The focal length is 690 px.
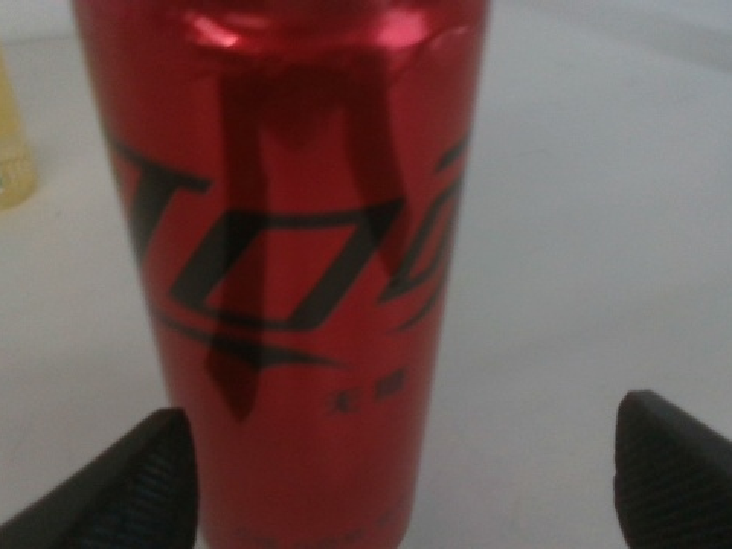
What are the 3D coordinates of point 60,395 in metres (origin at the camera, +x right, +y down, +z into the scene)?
(-0.093, 0.037, 0.215)

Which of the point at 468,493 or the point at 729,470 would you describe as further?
the point at 468,493

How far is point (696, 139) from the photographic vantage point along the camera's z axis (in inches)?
14.65

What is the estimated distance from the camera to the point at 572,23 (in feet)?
1.65

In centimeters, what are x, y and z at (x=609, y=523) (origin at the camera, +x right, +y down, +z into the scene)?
(6.6, 6.8, 18.6)

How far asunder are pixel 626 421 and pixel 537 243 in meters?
0.18

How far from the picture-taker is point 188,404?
0.686ft

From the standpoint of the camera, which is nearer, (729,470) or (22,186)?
(729,470)

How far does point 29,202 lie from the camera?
303mm

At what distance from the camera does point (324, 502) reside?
0.603 feet

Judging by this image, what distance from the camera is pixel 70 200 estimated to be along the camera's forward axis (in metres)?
0.30

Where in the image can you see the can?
(279,229)

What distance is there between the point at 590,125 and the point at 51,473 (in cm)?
31.2

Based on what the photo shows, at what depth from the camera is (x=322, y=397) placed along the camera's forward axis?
0.678ft

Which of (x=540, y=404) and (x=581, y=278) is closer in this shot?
(x=540, y=404)

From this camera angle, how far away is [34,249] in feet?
0.91

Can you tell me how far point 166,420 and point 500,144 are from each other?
28.0cm

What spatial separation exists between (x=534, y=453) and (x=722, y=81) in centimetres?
34.1
